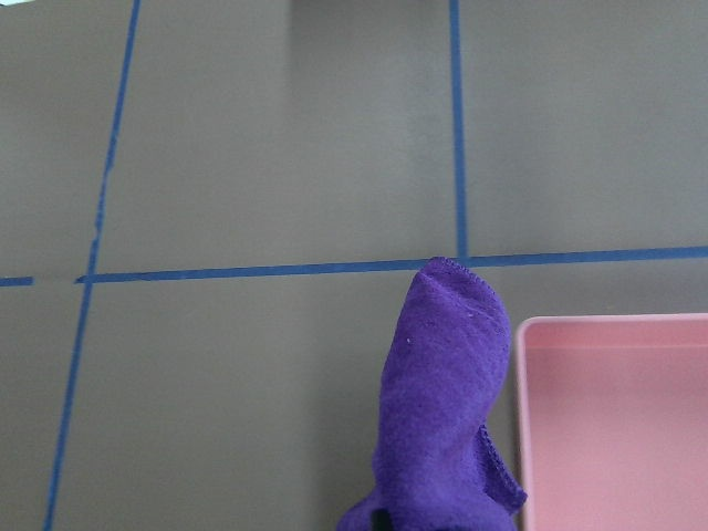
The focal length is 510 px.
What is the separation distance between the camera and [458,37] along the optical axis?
1.843 feet

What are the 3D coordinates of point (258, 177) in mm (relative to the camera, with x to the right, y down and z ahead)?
(-107, -95, 562)

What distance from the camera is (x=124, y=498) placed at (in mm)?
492

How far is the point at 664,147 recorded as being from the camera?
488 mm

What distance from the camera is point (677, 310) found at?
17.64 inches

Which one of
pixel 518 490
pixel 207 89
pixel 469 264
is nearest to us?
pixel 518 490

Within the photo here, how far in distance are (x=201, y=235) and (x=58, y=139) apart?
0.246 metres

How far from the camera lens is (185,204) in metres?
0.570

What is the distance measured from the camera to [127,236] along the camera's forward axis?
0.573 metres

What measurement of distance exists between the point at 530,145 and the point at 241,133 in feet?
1.029

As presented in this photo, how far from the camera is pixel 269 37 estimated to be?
611 millimetres

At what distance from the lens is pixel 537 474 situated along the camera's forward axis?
1.397ft

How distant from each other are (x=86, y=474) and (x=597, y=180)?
57.8 centimetres

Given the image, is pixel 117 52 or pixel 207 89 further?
pixel 117 52

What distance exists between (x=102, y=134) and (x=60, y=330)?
23.8 centimetres

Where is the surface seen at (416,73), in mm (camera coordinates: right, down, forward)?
(67, -208, 559)

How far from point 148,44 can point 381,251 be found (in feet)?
1.347

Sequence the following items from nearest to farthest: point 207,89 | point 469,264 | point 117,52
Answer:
point 469,264, point 207,89, point 117,52

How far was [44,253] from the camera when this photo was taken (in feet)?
1.926

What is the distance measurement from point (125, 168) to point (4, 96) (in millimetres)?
231

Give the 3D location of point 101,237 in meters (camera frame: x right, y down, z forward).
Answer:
(-0.288, -0.030, 0.579)

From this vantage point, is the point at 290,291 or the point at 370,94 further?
the point at 370,94

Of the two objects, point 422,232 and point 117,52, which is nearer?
point 422,232
